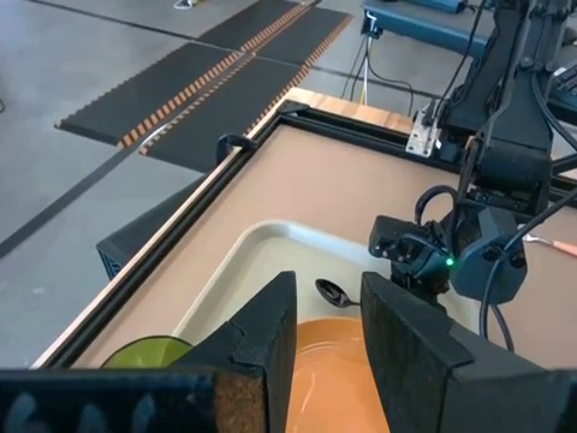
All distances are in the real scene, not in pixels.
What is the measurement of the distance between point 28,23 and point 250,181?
4474mm

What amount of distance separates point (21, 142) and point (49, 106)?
0.47 m

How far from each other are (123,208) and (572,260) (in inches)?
81.01

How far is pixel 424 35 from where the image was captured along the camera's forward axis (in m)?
1.10

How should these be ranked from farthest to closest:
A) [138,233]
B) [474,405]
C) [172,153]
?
[172,153], [138,233], [474,405]

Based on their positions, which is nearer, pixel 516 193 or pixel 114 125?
pixel 516 193

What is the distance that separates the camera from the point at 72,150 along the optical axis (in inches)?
98.71

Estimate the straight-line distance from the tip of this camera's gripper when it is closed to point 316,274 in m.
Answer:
0.48

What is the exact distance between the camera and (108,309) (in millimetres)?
532

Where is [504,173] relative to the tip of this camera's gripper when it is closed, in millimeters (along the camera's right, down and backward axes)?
(200, -62, -267)

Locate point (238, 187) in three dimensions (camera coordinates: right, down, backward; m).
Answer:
(-0.094, -0.055, -0.735)

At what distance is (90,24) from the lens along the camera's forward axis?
13.084 feet

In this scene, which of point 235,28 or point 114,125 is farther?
point 235,28

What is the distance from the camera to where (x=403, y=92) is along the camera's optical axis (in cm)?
295.3

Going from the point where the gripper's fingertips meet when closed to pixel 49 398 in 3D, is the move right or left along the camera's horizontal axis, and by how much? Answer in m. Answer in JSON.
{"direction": "left", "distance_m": 0.034}

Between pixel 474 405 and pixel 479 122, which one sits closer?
pixel 474 405

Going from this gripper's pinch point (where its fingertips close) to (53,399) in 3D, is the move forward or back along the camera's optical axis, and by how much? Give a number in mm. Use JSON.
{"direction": "back", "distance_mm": 74}

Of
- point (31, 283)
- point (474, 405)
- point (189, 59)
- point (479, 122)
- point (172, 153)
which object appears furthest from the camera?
point (189, 59)

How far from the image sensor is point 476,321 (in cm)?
53.5

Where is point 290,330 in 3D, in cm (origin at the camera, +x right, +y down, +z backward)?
(0.0, 2.5, -8.5)

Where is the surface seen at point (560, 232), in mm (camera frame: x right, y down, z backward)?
(489, 29, -684)

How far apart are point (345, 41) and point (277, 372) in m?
4.34

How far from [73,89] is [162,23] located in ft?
4.88

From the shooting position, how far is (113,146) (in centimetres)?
257.1

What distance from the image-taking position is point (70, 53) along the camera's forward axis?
11.556 feet

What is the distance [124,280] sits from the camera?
561mm

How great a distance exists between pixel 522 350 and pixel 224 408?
0.60 metres
